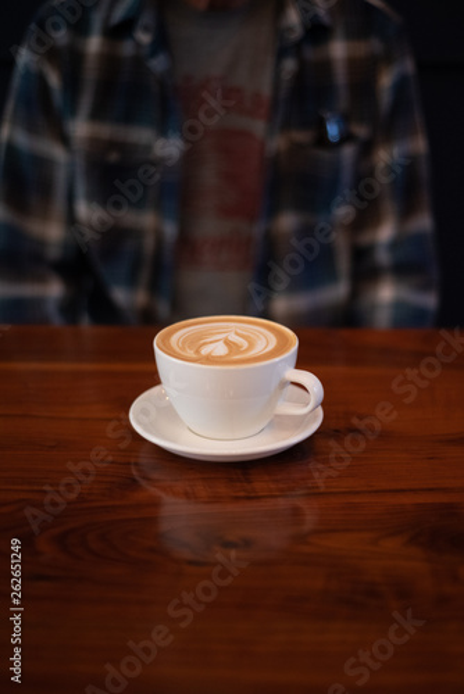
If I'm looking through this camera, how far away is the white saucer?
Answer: Its depth is about 75.5 cm.
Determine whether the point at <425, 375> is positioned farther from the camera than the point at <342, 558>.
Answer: Yep
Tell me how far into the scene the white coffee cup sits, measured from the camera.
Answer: That's 74.2 cm.
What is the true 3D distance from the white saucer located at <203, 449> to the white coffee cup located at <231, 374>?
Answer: It comes to 6.2 cm.
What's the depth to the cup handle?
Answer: 77.3 cm, roughly.
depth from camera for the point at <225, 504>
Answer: Maybe 71.6 cm.
